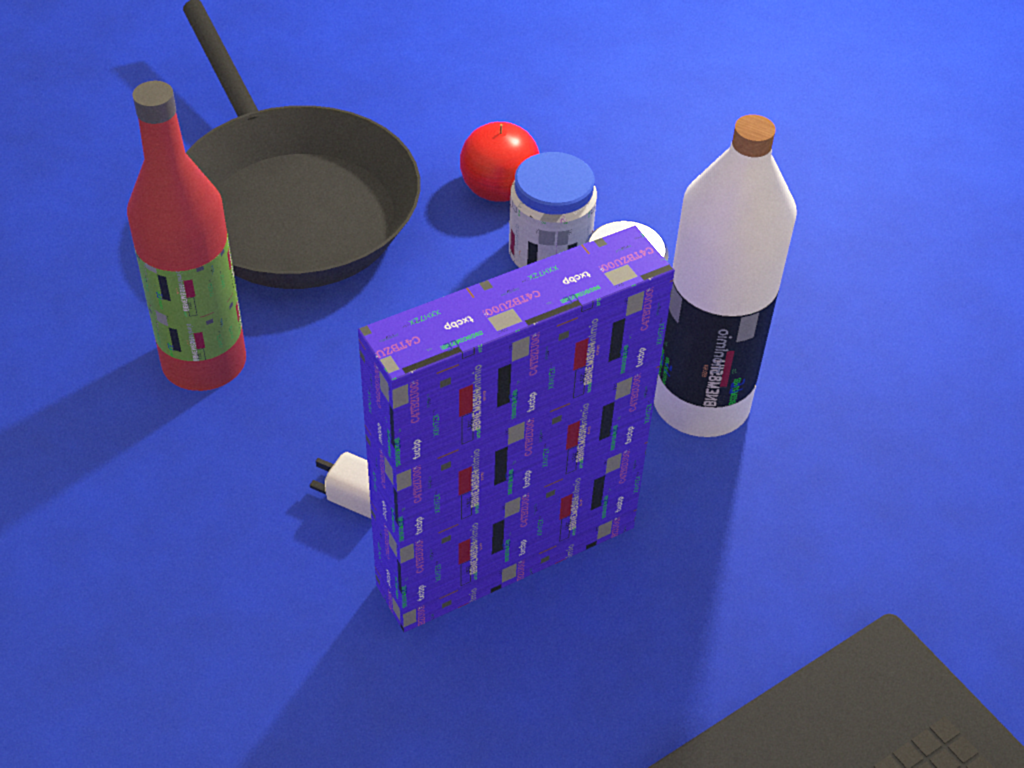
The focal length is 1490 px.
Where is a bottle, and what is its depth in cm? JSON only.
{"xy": [183, 253], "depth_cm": 119.7}
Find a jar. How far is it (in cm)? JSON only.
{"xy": [550, 206], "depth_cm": 135.5}
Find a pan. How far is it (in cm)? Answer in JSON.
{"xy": [301, 182], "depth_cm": 150.0}
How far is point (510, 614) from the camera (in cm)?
118.4
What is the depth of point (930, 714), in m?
1.125
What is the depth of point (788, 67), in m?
1.651
